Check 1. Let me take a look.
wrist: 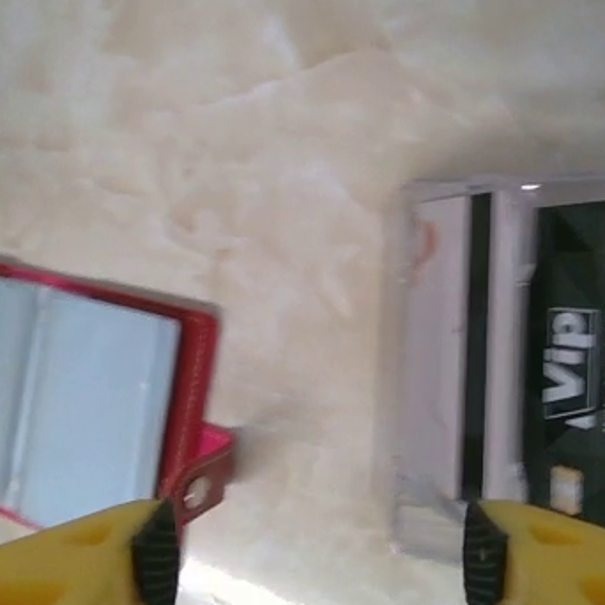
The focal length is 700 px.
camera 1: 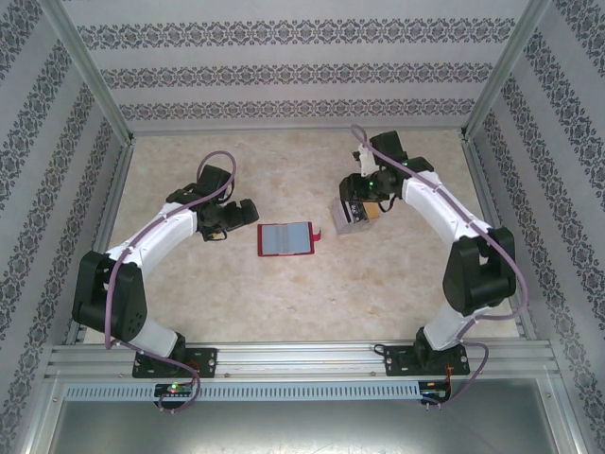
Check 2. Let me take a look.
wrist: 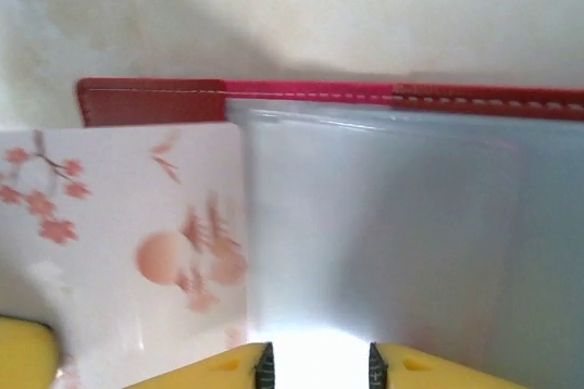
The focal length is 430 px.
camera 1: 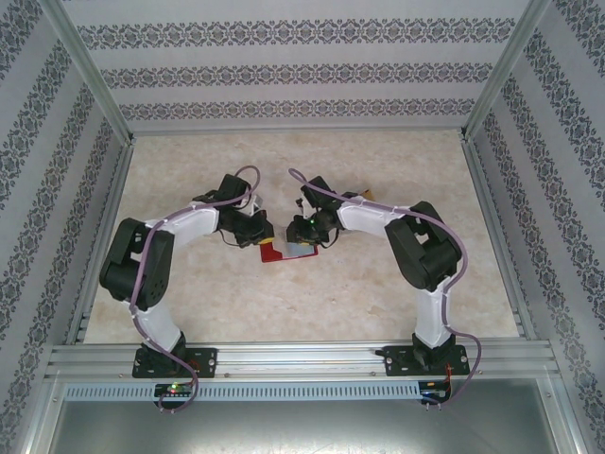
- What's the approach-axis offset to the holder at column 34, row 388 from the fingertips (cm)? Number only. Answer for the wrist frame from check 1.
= 16.3
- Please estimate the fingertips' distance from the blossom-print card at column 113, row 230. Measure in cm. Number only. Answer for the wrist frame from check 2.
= 5.4
